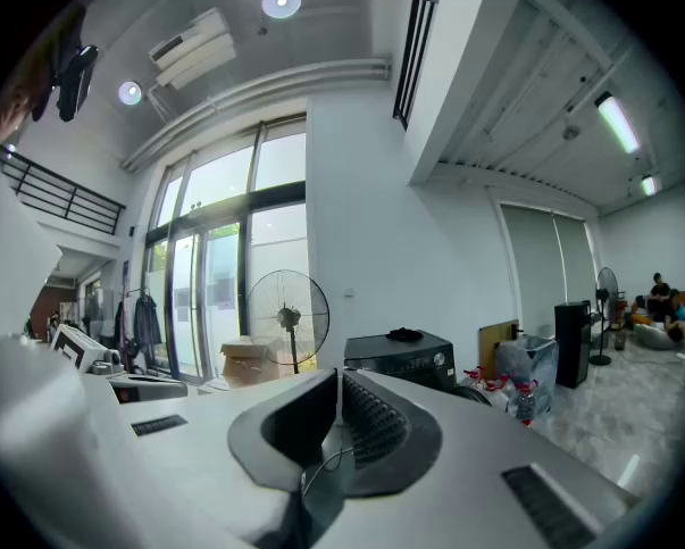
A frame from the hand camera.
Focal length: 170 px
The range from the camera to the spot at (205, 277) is 2.175 metres.
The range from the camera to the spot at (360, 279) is 1.711 metres.
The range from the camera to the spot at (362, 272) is 1.722 metres.
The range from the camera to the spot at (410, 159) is 1.661 metres.
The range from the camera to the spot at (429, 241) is 1.744 metres.
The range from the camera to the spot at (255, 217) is 2.313 metres.
